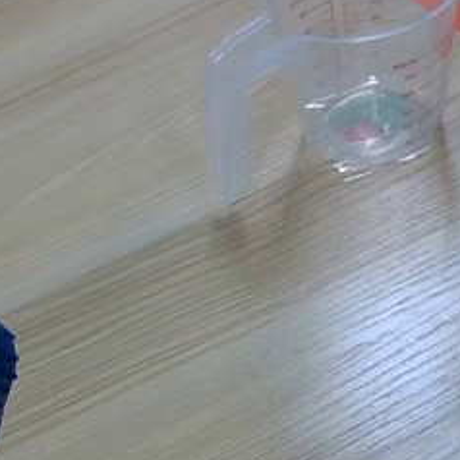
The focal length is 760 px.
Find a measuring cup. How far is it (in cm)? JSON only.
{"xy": [362, 47], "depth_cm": 32.8}
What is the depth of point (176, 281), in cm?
37.5
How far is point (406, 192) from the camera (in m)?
0.377
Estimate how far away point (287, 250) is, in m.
0.372
